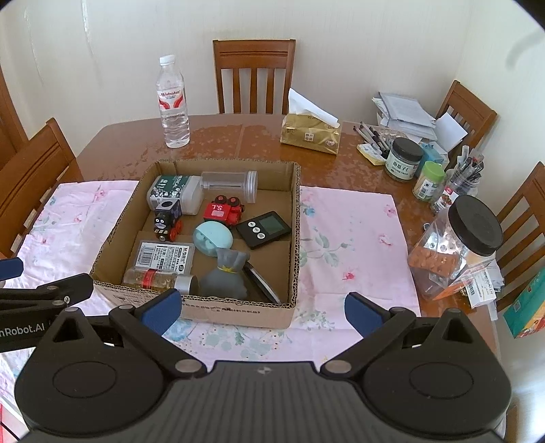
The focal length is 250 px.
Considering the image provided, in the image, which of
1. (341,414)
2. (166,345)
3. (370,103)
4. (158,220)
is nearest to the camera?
(341,414)

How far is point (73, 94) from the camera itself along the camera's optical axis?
105.7 cm

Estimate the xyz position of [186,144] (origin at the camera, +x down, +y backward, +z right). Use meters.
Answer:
(-0.209, -0.553, -0.181)

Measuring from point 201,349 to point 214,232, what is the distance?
0.155m

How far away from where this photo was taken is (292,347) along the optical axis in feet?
0.945

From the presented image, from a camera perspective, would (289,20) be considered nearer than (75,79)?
Yes

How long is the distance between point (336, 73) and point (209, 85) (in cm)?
65.0

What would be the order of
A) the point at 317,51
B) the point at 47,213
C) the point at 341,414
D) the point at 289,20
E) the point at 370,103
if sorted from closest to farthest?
1. the point at 341,414
2. the point at 47,213
3. the point at 289,20
4. the point at 317,51
5. the point at 370,103

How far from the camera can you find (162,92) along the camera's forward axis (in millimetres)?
436

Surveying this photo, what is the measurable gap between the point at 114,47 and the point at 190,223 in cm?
128.8

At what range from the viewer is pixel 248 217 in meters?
0.402

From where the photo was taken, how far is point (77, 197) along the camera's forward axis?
0.439 metres

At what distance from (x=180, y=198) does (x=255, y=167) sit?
0.131 m

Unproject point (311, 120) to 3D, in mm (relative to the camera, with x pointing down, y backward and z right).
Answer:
(-250, -511, 104)

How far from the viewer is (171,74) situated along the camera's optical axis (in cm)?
41.9

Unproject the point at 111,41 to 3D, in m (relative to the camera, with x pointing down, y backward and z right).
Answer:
(-1.017, -0.856, -0.805)

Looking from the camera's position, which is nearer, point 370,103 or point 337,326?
point 337,326

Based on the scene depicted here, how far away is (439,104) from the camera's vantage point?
1075mm

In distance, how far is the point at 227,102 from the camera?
45.79 inches

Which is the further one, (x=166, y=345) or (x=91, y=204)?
(x=91, y=204)

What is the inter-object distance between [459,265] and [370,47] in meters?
1.184

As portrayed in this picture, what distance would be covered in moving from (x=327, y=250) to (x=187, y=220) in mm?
222

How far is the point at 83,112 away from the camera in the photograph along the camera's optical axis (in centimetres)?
117.5
